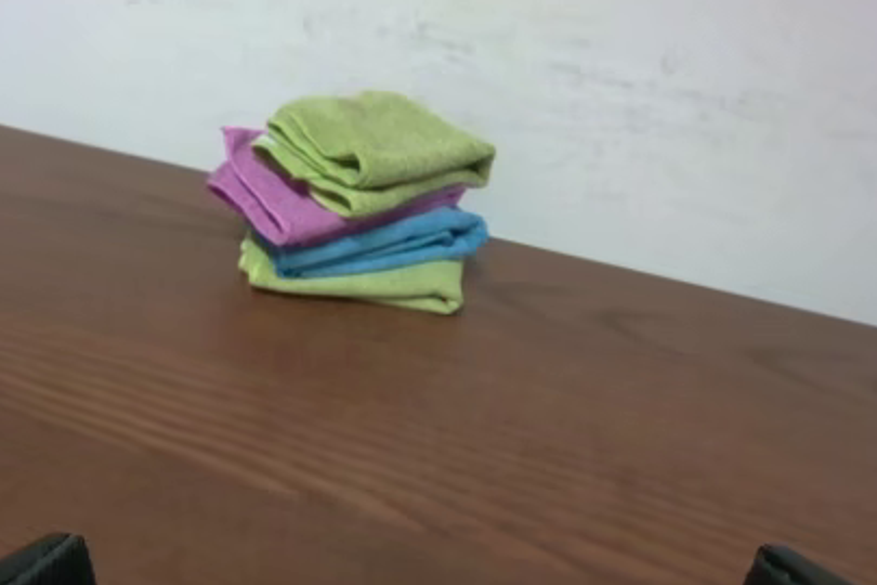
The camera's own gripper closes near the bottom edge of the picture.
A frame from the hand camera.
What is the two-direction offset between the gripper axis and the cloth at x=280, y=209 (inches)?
Left: 3.3 inches; down: 2.3 inches.
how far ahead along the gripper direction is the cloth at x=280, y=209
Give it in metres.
~0.361 metres.
